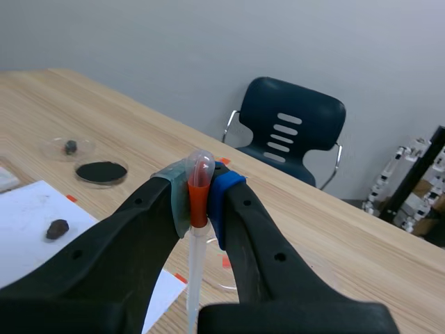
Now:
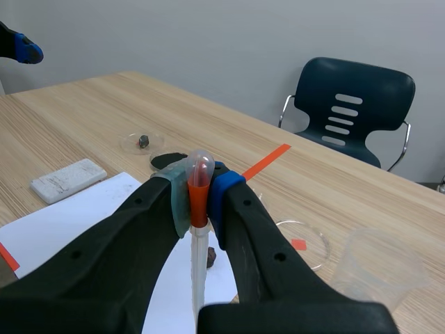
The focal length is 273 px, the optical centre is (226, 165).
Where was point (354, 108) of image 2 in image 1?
[294, 127]
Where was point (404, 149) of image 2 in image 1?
[336, 168]
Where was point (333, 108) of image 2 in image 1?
[275, 126]
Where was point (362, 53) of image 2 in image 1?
[303, 78]
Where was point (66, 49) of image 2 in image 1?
out of view
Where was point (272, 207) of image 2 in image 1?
hidden
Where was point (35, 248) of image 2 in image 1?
out of view
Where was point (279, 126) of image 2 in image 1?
[223, 140]
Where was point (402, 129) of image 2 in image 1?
[334, 149]
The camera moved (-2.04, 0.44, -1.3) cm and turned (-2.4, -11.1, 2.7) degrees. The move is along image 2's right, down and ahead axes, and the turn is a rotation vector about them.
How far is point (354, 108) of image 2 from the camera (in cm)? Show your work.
In image 1: (294, 127)
Lens distortion: small
Without the rotation = (294, 127) rotated by (2.4, 11.1, -2.7) degrees = (352, 107)
Disparity in x = 352 − 354 = -2 px, too small to triangulate
Depth by eye ≈ 117.2 cm
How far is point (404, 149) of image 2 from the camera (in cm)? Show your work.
In image 1: (336, 168)
Lens distortion: small
Without the rotation = (336, 168) rotated by (2.4, 11.1, -2.7) degrees = (403, 149)
Disparity in x = 403 − 404 = -1 px, too small to triangulate
Depth by eye ≈ 104.3 cm
